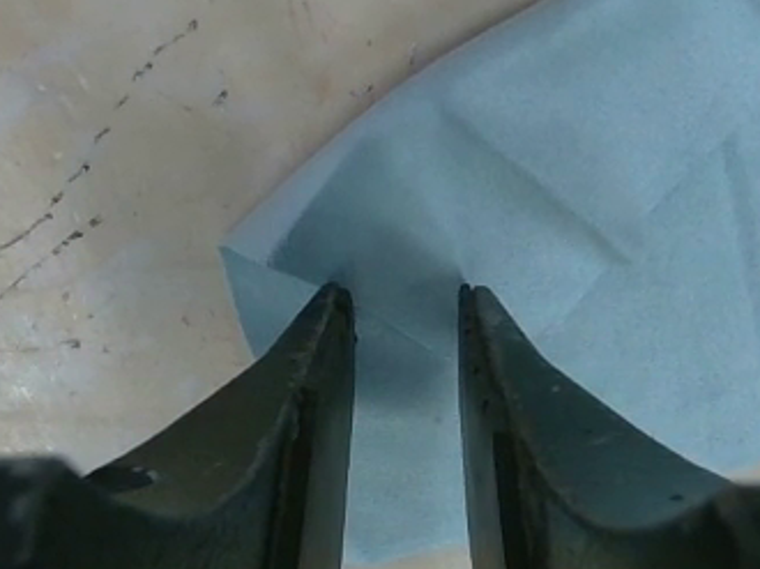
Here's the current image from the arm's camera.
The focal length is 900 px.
Right or left: which way to slide the gripper toward the light blue cloth near (719, 169)?
Right

The light blue cloth near (719, 169): still ahead of the fingertips after they advance 1 cm in the direction they face? (Y/N)
Y

